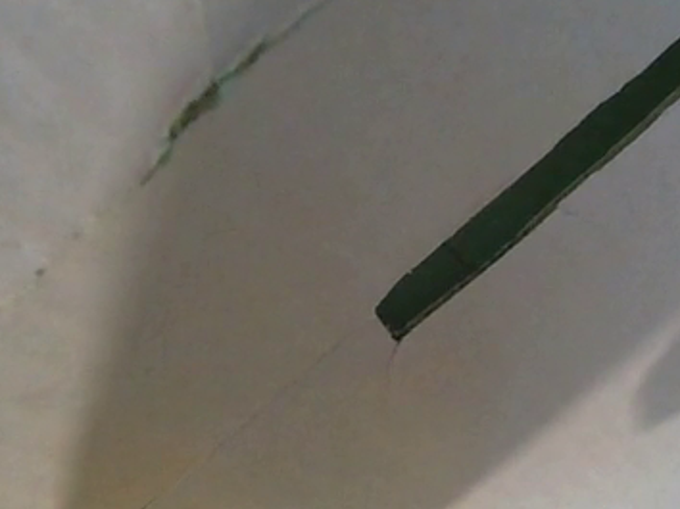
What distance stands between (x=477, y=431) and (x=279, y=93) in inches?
2.09

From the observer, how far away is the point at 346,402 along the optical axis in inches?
3.35

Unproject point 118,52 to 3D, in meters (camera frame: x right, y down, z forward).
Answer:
(-0.016, -0.015, 0.060)

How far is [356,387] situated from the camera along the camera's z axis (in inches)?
3.34

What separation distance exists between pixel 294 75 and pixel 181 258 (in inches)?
0.74

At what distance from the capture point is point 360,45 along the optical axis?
0.07 meters

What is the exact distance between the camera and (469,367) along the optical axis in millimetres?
92

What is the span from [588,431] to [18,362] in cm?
7.9

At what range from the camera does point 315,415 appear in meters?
0.08

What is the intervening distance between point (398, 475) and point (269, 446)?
0.067 ft

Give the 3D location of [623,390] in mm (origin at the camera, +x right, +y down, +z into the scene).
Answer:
(42, 20, 107)

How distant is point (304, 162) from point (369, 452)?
3.8 cm

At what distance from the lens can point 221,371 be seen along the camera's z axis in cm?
7.6

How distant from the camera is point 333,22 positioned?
0.220ft

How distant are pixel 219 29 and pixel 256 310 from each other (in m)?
0.03

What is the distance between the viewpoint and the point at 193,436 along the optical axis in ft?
0.25

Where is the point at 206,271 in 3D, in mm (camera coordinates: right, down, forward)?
(-12, 2, 71)

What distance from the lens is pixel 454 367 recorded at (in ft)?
0.30
